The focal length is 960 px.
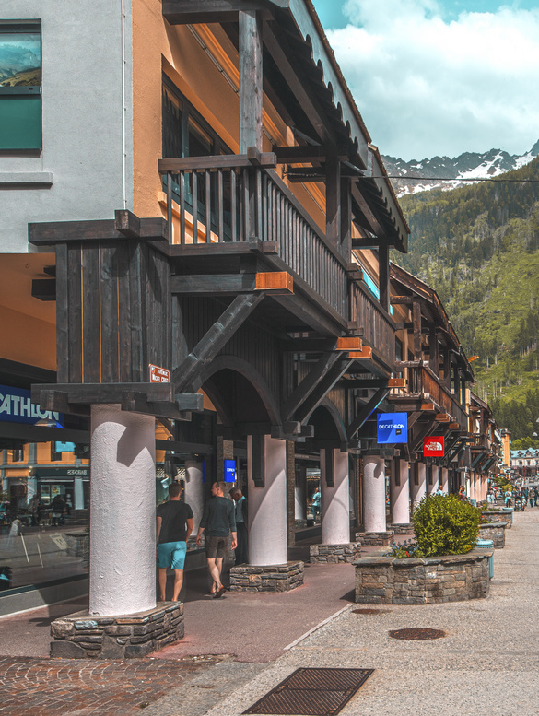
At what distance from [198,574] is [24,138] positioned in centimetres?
1042

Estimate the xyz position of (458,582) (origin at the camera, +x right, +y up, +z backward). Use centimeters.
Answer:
(265, -315, -1358)

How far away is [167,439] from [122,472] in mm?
7140

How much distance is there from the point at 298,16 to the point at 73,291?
3.92m

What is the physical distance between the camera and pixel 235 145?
13.6 metres

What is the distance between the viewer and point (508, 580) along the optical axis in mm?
16593

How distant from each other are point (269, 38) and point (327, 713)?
735cm

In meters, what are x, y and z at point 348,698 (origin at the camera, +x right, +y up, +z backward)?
(0.60, -2.56, -7.34)

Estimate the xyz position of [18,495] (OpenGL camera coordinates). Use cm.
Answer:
(-335, -183, -1299)

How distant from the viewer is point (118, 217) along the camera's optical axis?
30.4 feet

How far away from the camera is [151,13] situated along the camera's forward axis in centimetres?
1020

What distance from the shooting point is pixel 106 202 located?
9.68 meters

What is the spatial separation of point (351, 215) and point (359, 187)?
666mm

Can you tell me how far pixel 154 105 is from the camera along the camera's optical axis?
402 inches

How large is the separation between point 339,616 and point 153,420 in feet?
12.5

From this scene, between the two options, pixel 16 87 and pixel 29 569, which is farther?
pixel 29 569

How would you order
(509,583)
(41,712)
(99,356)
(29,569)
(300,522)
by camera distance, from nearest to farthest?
(41,712), (99,356), (29,569), (509,583), (300,522)

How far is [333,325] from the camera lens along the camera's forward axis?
13730mm

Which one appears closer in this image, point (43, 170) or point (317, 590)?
point (43, 170)

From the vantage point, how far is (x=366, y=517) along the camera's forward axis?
81.8 feet

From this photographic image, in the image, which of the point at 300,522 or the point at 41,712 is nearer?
the point at 41,712

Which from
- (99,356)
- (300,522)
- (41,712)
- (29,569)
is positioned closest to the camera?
(41,712)

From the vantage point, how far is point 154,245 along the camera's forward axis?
961cm
